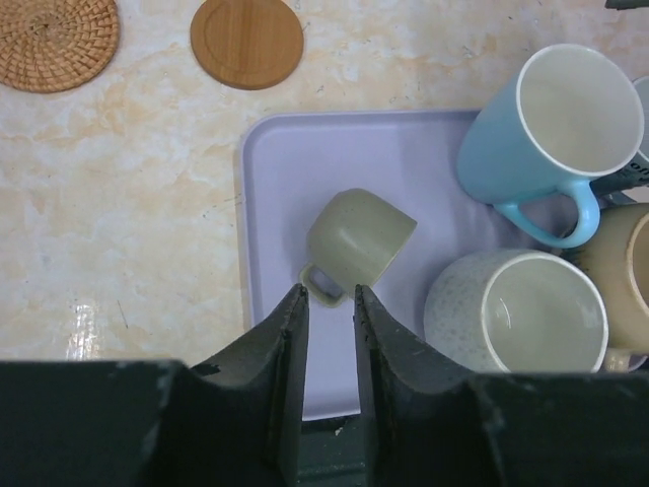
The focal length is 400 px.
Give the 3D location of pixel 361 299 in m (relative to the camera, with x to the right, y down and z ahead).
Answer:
(0.010, 0.018, 0.131)

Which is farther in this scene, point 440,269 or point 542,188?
point 440,269

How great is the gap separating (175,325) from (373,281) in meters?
0.142

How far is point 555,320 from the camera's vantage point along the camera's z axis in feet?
0.804

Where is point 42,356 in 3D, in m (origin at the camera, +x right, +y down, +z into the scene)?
(-0.190, 0.074, 0.259)

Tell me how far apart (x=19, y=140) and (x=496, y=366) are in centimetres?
35.0

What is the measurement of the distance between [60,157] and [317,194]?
0.189 meters

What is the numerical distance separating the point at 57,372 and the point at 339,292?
0.845 ft

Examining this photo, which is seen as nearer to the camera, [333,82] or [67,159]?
[67,159]

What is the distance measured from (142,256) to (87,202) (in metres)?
0.056

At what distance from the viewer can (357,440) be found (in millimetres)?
271

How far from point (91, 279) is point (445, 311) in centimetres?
23.8

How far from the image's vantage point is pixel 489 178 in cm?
27.7

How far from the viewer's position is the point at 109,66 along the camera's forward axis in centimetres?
30.3

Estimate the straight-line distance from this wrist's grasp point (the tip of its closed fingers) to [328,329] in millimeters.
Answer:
141

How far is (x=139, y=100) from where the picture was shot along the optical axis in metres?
0.301

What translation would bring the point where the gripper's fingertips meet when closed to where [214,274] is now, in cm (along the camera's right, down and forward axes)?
(-8.3, 0.2, 13.4)

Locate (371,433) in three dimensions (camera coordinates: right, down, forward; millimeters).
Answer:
(10, 46, 96)

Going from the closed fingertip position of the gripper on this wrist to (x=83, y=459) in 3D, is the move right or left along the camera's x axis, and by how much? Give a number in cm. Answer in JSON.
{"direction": "left", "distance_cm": 1.9}

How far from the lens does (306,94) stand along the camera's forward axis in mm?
321

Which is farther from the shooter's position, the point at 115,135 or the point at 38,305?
the point at 115,135

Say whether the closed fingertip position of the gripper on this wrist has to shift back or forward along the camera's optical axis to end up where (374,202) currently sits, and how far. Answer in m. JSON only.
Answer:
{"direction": "forward", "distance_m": 0.100}

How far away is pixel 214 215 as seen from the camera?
0.292m

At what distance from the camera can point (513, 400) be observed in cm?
3.2

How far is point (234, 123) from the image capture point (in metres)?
0.308

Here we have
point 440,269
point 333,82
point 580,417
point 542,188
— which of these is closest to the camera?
point 580,417

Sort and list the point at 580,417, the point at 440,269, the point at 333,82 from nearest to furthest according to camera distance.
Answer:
1. the point at 580,417
2. the point at 440,269
3. the point at 333,82
